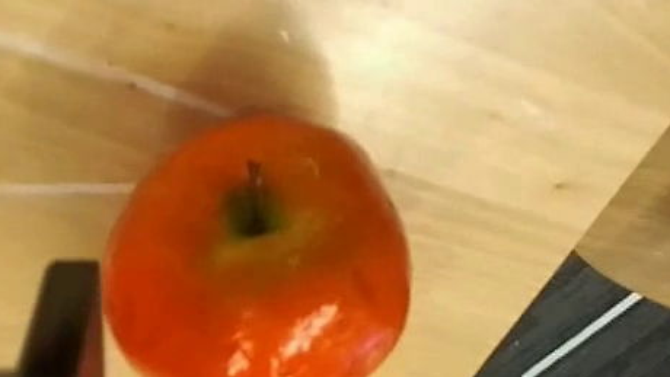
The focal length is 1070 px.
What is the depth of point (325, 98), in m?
0.291
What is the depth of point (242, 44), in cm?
27.7
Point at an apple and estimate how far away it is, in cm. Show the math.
Pixel: (255, 277)
Opposite edges: (134, 366), (380, 182)
Apparent size = √((380 - 134)² + (366 - 182)²) = 307 px
Real size ≈ 7.4 cm
Distance from the camera = focal length × real size / apparent size = 1070 × 7.4 / 307 = 25.8 cm
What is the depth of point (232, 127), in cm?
26.7
